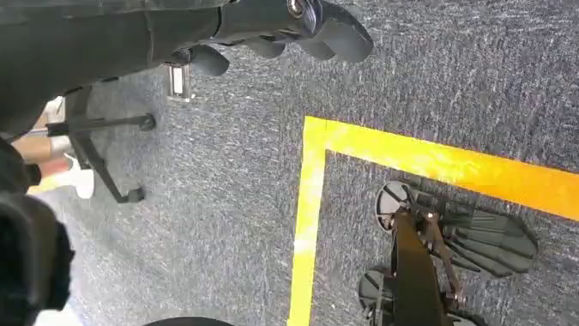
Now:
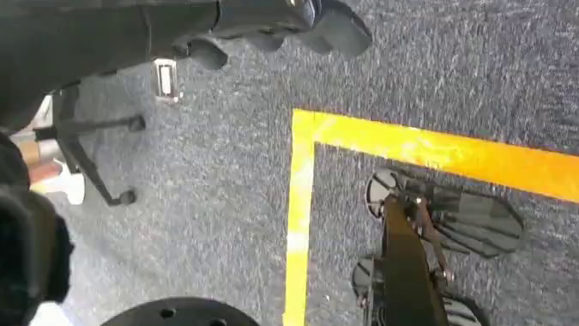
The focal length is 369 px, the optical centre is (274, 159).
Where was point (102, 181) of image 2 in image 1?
[111, 178]
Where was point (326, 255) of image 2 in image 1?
[333, 263]
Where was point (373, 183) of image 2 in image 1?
[384, 194]
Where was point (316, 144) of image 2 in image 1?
[327, 152]
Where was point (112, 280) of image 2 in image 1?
[118, 276]
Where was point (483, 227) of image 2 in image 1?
[495, 246]
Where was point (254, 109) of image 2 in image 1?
[265, 114]
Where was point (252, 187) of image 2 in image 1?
[261, 191]
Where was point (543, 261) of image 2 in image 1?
[557, 283]
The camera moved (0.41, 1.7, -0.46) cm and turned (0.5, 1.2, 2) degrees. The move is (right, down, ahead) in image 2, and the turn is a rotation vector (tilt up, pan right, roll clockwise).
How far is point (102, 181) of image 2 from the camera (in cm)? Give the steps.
Same point in image 1: (111, 178)
Lens distortion: small
Corrected for the turn = (111, 178) rotated by (-0.5, -1.2, -2) degrees = (102, 187)
Shift in y = 187 - 181 = 6 px, too small to triangulate
Depth by eye ~ 106.2 cm
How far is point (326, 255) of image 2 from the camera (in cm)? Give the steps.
Same point in image 1: (333, 263)
Lens distortion: small
Corrected for the turn = (333, 263) rotated by (-0.5, -1.2, -2) degrees = (329, 264)
Shift in y = 264 - 255 = 9 px, too small to triangulate
Depth by eye ~ 69.0 cm
